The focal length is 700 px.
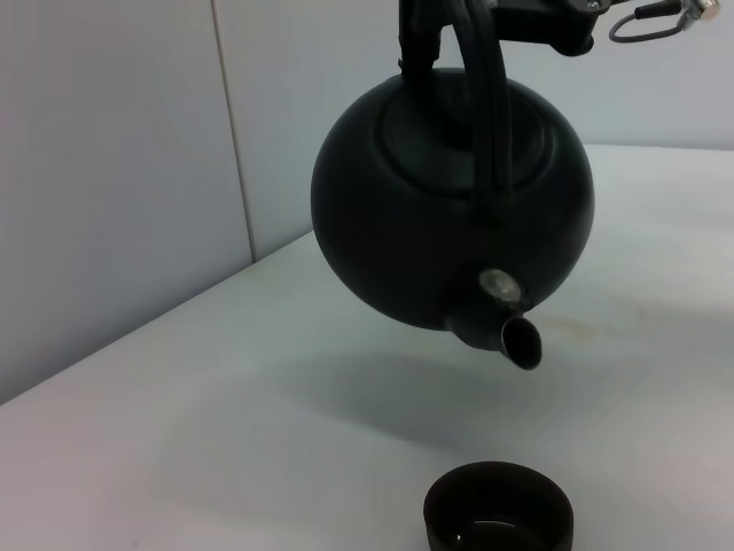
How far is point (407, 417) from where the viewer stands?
1.131ft

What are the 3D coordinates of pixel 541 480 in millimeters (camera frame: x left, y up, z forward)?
(-65, -72, 252)

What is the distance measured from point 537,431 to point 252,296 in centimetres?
24.1

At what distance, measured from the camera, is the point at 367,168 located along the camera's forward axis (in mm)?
266

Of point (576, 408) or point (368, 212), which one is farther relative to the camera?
point (576, 408)

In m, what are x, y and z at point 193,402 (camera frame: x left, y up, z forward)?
(0.090, -0.067, 0.378)

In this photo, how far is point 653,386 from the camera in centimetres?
34.9

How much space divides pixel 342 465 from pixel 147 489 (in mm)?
88

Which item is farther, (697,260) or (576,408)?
(697,260)

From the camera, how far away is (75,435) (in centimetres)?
36.2

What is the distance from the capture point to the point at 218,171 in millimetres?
513

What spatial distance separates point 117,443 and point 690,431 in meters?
0.27

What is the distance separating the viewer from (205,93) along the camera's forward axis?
49.0 cm

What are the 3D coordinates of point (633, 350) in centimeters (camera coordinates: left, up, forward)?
(-14.8, -3.9, 38.0)

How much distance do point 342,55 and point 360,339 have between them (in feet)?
0.98

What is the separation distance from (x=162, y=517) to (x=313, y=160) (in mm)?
367

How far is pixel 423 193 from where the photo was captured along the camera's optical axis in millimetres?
257

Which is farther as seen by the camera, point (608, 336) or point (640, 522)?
point (608, 336)

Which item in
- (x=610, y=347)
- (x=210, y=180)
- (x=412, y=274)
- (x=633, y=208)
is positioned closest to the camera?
(x=412, y=274)

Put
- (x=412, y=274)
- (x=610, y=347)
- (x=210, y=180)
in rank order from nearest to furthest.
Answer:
1. (x=412, y=274)
2. (x=610, y=347)
3. (x=210, y=180)

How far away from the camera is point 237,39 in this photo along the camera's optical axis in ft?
1.66

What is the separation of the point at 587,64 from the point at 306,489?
24.14 inches

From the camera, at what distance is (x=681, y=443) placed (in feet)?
1.01
